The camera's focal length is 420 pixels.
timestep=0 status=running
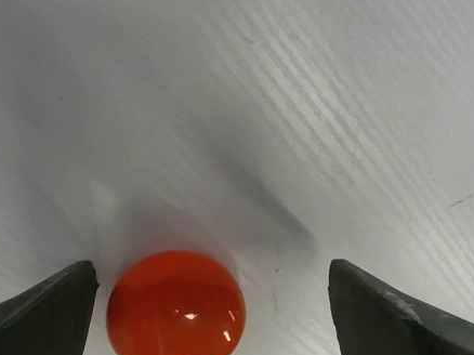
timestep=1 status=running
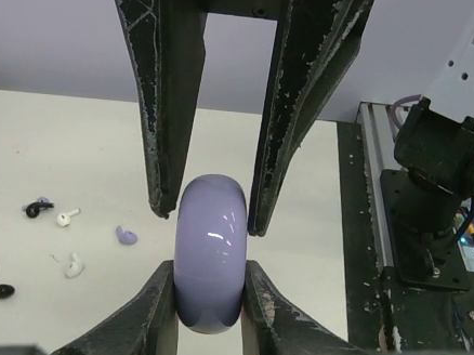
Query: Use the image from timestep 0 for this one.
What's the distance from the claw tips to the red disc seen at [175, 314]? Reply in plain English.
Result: About 2.0 centimeters from the red disc seen at [175, 314].
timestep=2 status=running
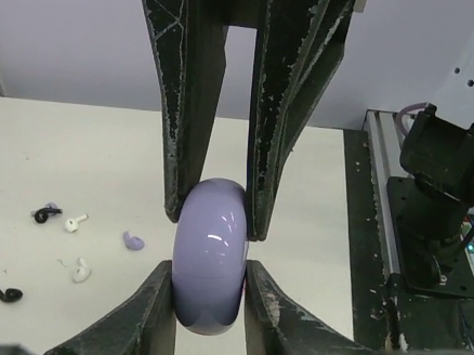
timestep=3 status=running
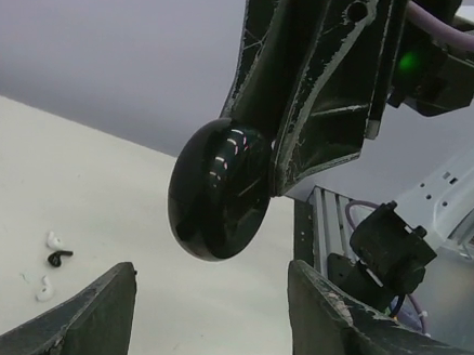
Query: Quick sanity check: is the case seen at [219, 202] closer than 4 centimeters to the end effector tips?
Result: Yep
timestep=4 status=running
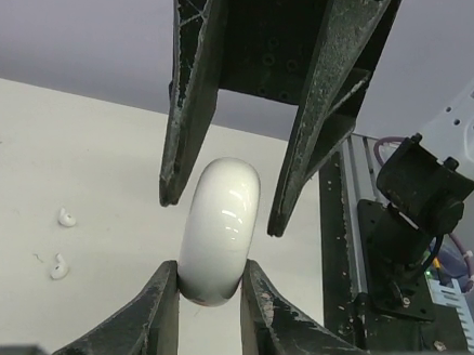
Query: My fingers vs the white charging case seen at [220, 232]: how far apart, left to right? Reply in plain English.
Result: It's 0.3 centimeters to the right.
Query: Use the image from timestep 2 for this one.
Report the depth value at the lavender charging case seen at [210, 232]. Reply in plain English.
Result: About 11.9 centimeters.
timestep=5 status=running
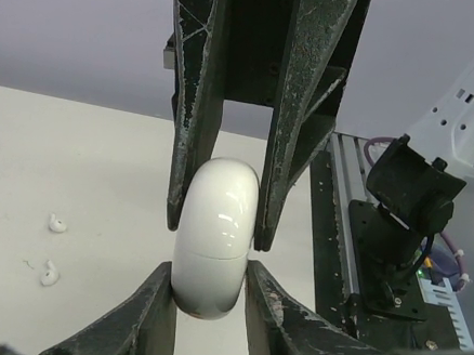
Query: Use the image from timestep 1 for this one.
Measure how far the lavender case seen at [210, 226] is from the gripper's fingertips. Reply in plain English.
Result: Estimated at 3.7 centimeters.
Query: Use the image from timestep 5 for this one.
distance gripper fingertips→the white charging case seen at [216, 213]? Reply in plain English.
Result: 4.4 centimeters from the fingertips.
